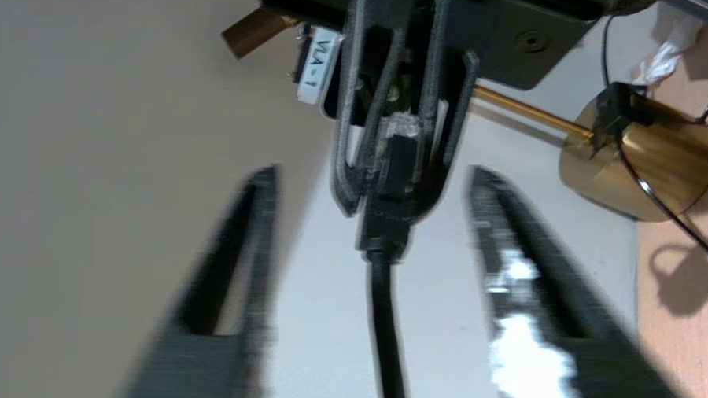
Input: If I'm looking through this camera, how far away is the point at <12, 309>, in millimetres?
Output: 396 millimetres
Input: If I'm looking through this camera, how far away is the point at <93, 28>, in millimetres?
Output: 533 millimetres
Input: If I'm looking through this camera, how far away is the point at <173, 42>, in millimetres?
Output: 553 millimetres
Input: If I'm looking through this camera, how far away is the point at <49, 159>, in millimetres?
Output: 458 millimetres
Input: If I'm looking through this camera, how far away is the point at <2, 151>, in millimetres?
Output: 449 millimetres
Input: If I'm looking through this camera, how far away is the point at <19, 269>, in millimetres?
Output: 410 millimetres
